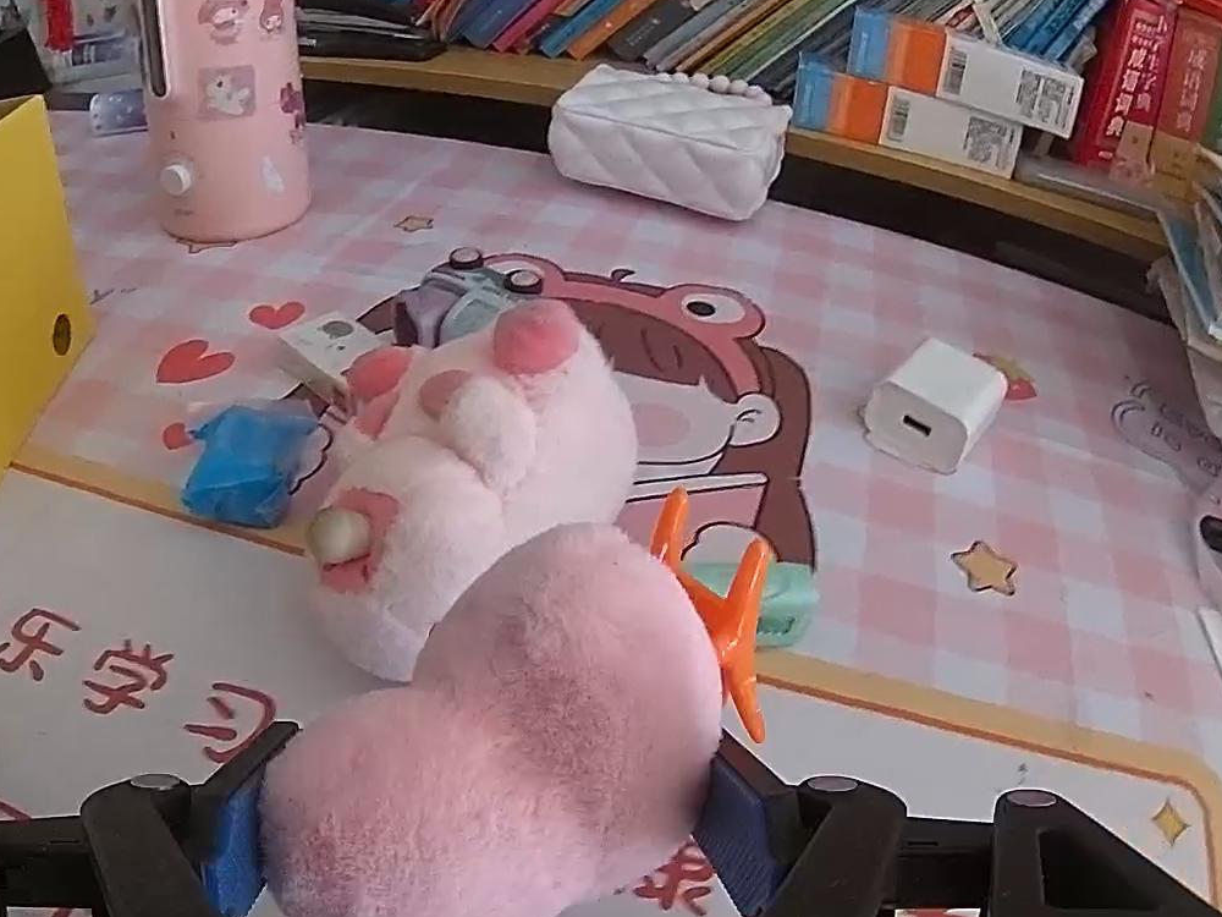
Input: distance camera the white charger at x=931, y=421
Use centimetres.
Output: 31.5cm from the camera.
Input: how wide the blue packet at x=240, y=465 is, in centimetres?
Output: About 3.4cm, judging by the image.
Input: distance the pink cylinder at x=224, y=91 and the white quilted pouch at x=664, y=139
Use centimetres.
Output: Straight line: 22.4cm.
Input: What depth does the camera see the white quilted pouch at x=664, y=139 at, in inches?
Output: 17.4in.
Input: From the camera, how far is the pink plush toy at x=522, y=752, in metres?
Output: The camera is 0.110m from the pink plush toy at x=522, y=752.
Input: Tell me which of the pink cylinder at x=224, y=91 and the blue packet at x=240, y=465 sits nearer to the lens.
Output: The blue packet is closer.
